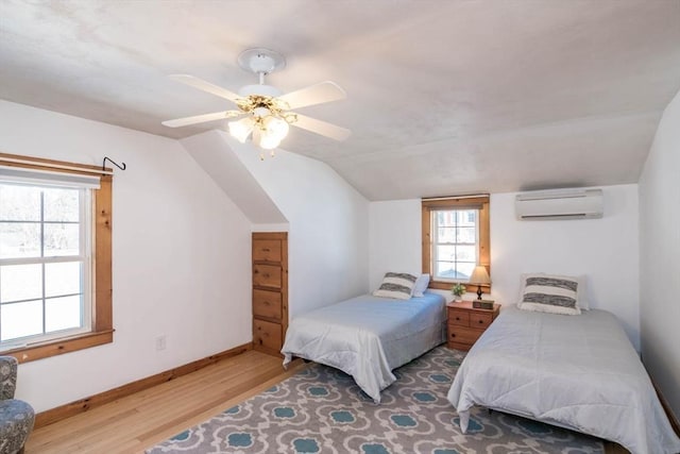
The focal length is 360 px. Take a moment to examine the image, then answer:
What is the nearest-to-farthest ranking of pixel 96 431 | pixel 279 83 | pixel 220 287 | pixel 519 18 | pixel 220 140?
1. pixel 519 18
2. pixel 279 83
3. pixel 96 431
4. pixel 220 140
5. pixel 220 287

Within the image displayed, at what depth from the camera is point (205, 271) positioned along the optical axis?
3750 mm

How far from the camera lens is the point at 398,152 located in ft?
12.5

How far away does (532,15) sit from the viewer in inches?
58.4

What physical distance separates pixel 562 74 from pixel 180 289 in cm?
356

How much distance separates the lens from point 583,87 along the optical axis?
2.24 metres

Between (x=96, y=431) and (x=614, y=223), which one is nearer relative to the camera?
(x=96, y=431)

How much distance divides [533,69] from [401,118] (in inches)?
40.1

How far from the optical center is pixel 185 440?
240 cm

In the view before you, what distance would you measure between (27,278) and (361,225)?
370 cm

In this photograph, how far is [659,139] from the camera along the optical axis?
276 centimetres

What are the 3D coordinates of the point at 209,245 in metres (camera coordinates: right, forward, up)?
(-1.39, 3.79, -0.19)

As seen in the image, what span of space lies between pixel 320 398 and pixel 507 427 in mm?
1428

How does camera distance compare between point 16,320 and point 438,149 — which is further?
point 438,149

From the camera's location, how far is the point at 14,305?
8.46ft

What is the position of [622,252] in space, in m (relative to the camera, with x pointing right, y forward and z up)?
(2.94, 3.71, -0.27)

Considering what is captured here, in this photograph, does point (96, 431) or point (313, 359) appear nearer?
point (96, 431)

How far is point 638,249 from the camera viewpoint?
3637 mm

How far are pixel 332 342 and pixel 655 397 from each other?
220 cm

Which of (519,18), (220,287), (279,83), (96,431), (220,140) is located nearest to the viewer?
(519,18)

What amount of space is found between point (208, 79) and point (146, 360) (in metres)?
2.58

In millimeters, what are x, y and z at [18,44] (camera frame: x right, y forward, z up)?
(-1539, 1706, 875)

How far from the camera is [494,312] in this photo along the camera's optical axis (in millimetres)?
3998
